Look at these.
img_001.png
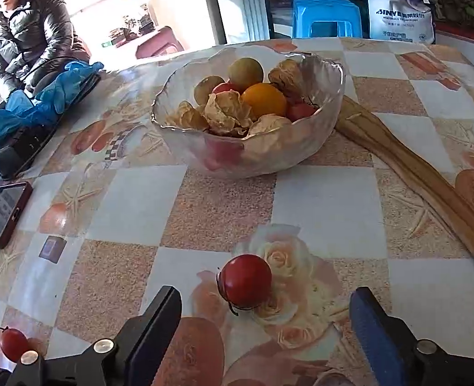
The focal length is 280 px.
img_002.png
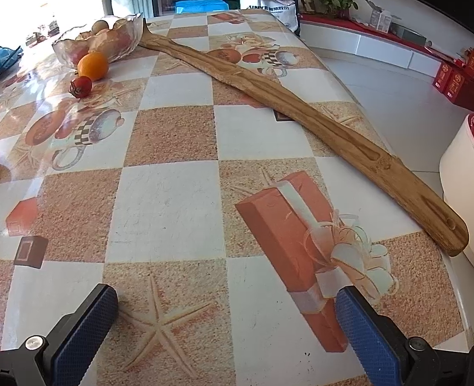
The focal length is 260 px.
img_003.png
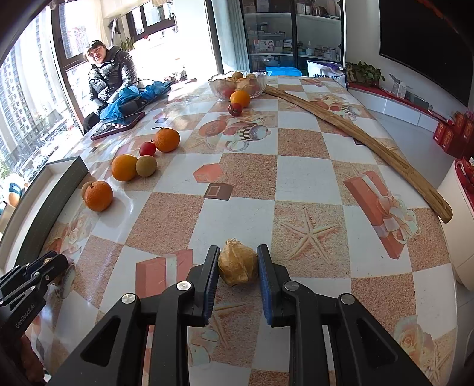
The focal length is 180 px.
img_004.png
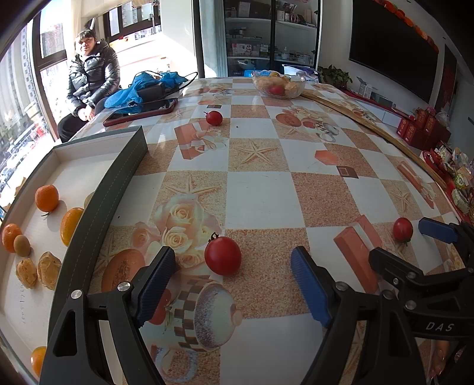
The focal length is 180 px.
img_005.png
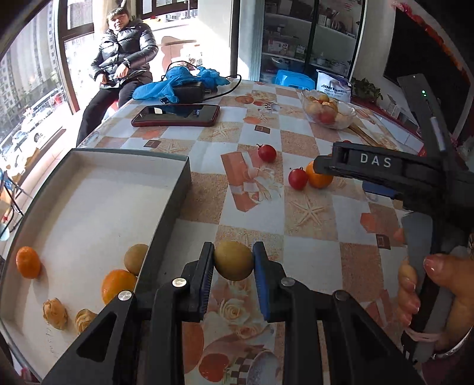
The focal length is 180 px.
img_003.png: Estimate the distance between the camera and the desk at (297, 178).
0.172m
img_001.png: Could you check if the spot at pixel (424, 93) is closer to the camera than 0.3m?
yes
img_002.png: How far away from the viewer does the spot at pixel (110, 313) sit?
0.094m
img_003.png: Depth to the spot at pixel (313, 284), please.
0.104m
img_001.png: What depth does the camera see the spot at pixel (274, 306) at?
0.121m
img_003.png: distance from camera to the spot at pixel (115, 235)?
0.150m
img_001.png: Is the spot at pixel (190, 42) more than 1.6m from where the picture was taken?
no
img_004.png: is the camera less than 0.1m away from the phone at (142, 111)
no
